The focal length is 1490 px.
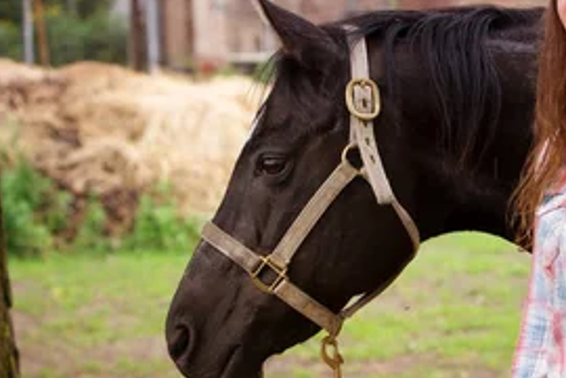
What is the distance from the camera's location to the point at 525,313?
2414mm

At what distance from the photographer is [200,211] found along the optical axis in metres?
12.7

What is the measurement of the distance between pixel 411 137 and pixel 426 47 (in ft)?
0.58

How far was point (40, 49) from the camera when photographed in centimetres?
2044

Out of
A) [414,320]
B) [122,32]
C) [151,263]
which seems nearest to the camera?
[414,320]

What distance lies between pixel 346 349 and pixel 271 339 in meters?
5.89

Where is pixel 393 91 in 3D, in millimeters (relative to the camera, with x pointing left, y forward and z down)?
(-212, 2859, -187)

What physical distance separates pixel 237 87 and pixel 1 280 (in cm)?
1095

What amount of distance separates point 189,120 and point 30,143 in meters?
1.43

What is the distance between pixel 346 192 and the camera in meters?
2.81

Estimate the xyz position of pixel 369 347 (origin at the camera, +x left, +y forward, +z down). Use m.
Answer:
(-0.51, 8.72, 0.93)

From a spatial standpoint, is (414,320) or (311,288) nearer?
(311,288)

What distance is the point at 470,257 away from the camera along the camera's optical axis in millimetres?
11636

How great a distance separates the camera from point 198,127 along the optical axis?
1336cm

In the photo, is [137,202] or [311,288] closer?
[311,288]

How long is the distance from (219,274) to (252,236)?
4.1 inches

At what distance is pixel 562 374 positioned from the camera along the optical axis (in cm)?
229

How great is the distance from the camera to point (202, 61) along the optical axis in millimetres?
21036

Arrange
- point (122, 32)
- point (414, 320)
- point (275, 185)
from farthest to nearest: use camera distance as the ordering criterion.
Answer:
point (122, 32), point (414, 320), point (275, 185)

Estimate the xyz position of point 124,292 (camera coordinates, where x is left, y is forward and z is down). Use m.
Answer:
(1.12, 10.57, 0.74)

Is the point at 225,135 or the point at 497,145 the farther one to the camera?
the point at 225,135

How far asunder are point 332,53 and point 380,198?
30 centimetres

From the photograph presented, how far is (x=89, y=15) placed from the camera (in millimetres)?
23684
